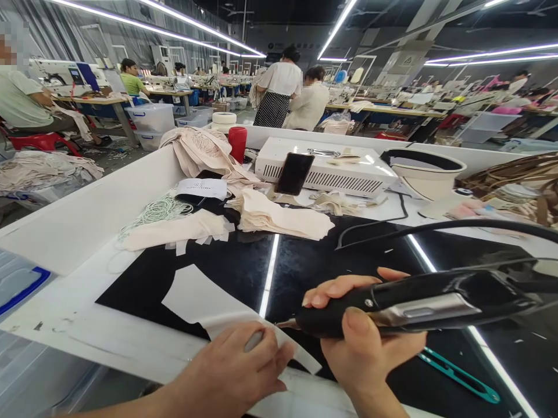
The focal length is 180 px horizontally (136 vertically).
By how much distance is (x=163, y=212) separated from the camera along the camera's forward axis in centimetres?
39.3

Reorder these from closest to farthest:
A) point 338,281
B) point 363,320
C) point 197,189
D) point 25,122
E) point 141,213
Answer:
point 363,320 < point 338,281 < point 141,213 < point 197,189 < point 25,122

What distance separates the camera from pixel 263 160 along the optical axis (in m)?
0.558

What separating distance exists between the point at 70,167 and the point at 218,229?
1.512 metres

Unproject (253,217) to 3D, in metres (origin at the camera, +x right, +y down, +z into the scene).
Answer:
(-0.057, 0.023, 0.381)

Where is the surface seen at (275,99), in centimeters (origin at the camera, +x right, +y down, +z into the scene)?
(-5.5, -154.2, 195.7)

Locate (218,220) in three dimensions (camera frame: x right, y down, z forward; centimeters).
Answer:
(-13.7, 3.4, 39.0)

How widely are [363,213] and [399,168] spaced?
0.754ft

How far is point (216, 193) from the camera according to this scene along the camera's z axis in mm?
460

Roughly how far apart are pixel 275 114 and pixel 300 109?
0.381 metres

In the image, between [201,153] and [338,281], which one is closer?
[338,281]

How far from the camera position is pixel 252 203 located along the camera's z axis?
405 millimetres

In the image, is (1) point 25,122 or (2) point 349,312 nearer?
(2) point 349,312

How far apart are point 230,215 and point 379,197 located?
19.28 inches

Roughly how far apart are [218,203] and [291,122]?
7.764 ft

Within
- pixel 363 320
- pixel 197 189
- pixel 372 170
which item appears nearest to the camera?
pixel 363 320

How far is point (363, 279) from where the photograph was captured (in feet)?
0.638

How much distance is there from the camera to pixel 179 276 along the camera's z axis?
11.06 inches

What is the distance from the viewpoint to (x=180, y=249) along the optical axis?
32.3cm

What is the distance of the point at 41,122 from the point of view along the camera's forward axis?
108.7 cm

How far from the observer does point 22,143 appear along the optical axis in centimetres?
99.2

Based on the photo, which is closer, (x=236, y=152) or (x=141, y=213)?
(x=141, y=213)

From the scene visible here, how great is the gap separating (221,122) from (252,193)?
0.446 m
